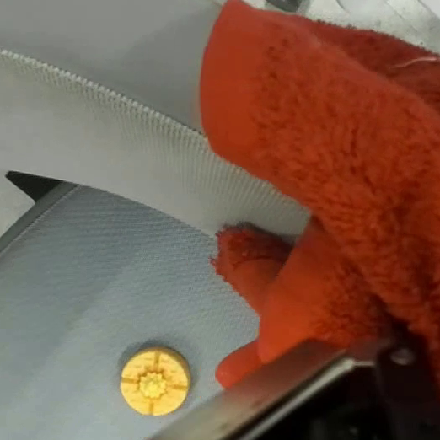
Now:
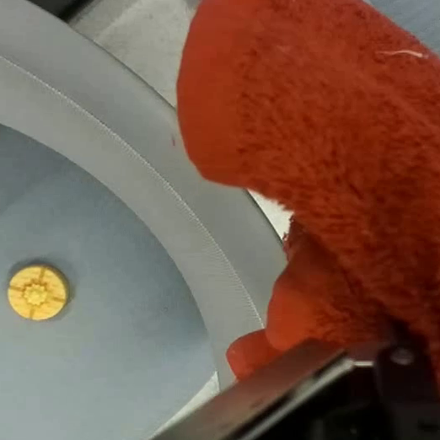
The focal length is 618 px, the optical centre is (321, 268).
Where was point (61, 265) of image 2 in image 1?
[177, 345]
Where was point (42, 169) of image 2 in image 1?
[140, 233]
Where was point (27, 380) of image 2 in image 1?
out of view
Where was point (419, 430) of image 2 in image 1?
on the gripper
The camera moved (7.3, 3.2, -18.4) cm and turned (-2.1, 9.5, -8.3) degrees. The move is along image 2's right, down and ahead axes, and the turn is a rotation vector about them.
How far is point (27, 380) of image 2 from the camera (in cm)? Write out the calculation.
Same point in image 1: out of view, so can't triangulate
Depth by eye ≈ 83.3 cm
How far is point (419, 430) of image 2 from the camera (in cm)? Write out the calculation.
Same point in image 1: it moves with the camera, so can't triangulate
Depth by eye ≈ 9.6 cm
